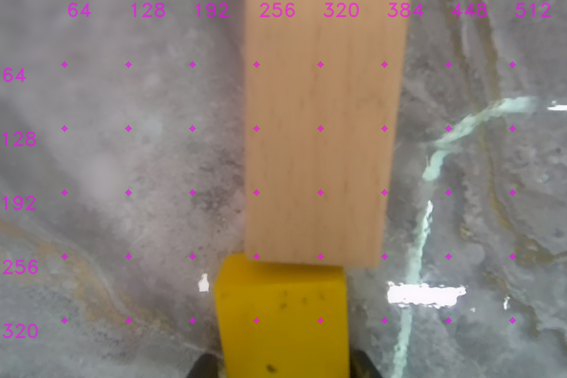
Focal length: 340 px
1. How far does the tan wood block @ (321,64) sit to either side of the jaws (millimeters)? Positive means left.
-7
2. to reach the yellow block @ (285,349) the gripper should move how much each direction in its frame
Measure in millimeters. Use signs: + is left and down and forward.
(0, -19, -9)
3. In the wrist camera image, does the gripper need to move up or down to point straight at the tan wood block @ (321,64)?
up
